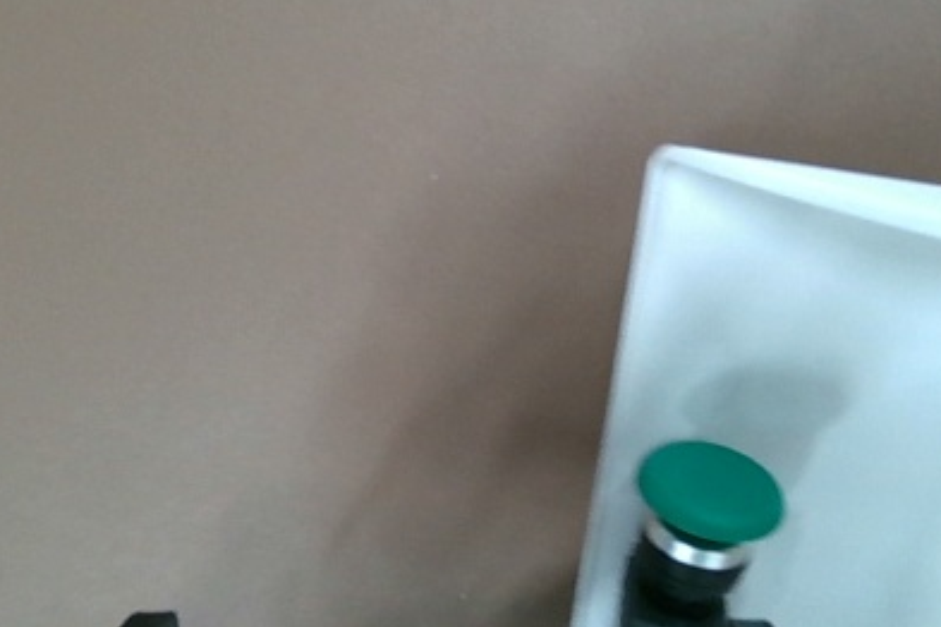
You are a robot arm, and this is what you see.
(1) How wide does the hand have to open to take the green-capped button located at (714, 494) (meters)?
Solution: about 0.035 m
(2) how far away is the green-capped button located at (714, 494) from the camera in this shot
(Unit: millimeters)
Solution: about 224 mm
